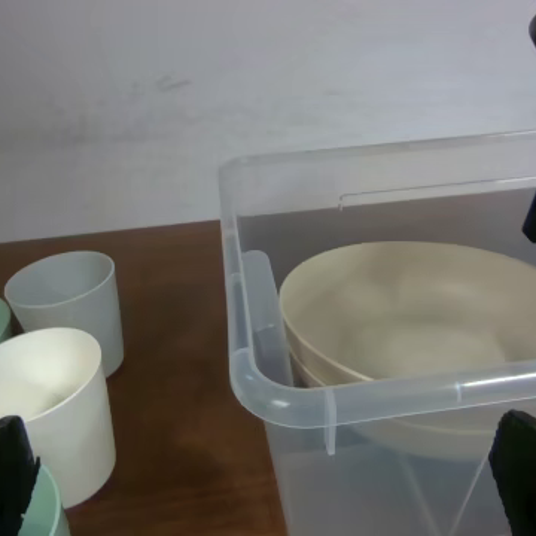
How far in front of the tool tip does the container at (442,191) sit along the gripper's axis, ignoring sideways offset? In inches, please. 12.8 inches
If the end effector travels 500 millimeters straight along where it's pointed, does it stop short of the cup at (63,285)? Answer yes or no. no
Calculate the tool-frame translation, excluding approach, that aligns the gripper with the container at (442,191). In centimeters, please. right by 14.7 centimeters and down by 4.8 centimeters
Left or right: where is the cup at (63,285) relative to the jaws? left
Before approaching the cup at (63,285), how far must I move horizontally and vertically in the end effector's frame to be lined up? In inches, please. left by 6.3 inches and down by 4.1 inches
